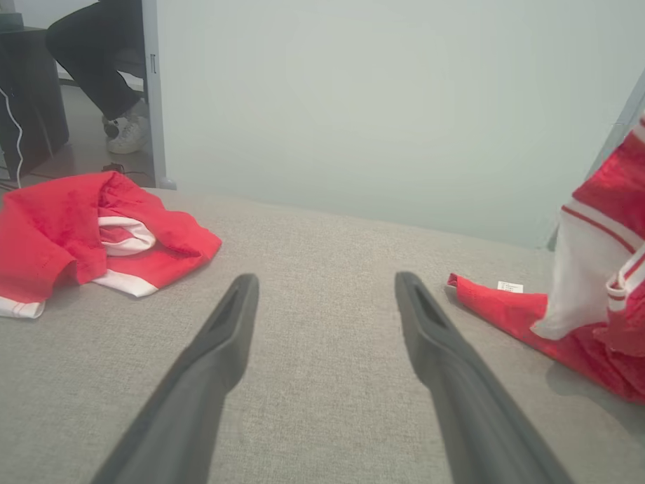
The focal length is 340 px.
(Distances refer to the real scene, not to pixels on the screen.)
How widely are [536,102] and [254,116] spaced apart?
1.950 feet

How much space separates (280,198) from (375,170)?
0.784ft

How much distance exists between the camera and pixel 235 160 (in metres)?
0.815

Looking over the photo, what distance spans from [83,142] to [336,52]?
165.9 centimetres

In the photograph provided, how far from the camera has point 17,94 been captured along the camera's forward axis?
1.240 meters

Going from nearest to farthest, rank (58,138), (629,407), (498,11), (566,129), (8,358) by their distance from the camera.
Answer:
(8,358)
(629,407)
(498,11)
(566,129)
(58,138)

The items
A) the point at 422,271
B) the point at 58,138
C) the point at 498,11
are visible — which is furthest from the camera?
the point at 58,138

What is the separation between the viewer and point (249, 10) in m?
0.661

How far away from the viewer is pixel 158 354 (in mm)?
253

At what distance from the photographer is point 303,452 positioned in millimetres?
210

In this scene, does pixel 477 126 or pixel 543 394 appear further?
pixel 477 126

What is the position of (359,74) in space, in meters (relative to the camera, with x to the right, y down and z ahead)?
(0.075, -0.337, 0.703)

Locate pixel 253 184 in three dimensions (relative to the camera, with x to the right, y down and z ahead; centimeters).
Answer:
(-16.5, -13.6, 84.2)

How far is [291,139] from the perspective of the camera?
78.1 centimetres

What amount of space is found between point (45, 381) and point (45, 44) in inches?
66.10

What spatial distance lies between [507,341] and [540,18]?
64.5 centimetres

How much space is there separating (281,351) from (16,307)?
0.208 m

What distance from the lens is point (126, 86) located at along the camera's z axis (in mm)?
1639

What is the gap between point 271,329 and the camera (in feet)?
0.938

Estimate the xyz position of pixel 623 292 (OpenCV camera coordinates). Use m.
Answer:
(0.205, 0.034, 0.221)

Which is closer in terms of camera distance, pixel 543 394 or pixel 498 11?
pixel 543 394

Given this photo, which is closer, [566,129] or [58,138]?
[566,129]

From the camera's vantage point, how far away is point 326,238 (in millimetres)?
444
